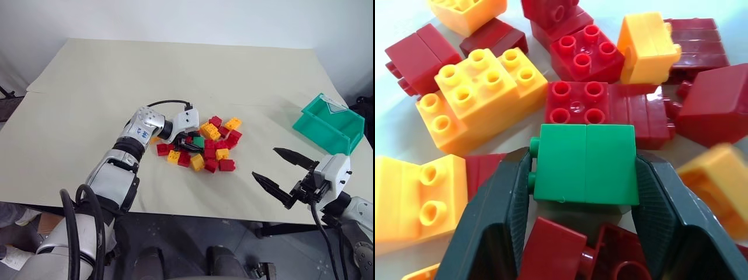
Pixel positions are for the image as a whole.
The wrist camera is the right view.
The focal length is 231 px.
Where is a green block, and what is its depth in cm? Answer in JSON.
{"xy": [582, 162], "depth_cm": 9.2}
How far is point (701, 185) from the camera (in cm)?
9.0
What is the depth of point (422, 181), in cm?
9.5
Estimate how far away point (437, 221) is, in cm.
8.8
